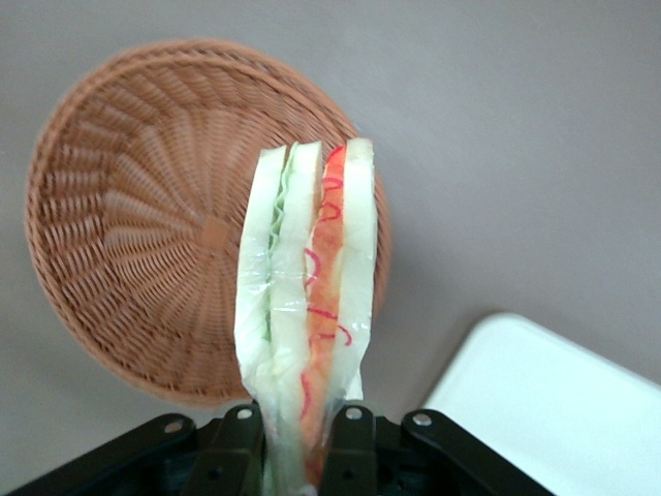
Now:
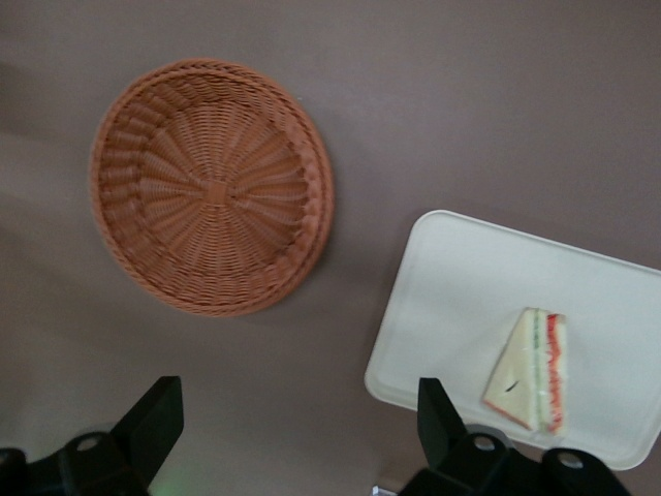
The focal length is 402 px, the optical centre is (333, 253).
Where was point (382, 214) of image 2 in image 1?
[435, 304]
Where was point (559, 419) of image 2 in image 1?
out of view
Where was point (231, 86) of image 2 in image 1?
[268, 94]
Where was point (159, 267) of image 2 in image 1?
[114, 318]
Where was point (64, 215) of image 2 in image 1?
out of view
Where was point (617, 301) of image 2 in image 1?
out of view
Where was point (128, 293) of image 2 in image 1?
[65, 336]
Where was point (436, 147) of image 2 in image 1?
[528, 233]
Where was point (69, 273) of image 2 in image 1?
out of view
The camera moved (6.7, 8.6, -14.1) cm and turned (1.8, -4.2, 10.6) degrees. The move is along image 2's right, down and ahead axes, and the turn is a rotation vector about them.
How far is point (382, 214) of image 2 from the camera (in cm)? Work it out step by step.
Same point in image 1: (435, 304)
Lens distortion: small
With the camera's turn undone = (435, 304) rotated by (-1.8, 4.2, -10.6) degrees = (476, 295)
Shift in x = 476 − 382 = 94 px
Pixels from centre = 476 − 333 = 143 px
Depth = (focal length × move right − pixels from centre × move ahead) / shift = (402 × 6.7 − 143 × (-14.1)) / 94 = (2693.4 − (-2016.3)) / 94 = 4709.7 / 94 = 50.1 cm
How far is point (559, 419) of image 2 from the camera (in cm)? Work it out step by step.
Same point in image 1: out of view, so can't triangulate
Depth ≈ 46.7 cm
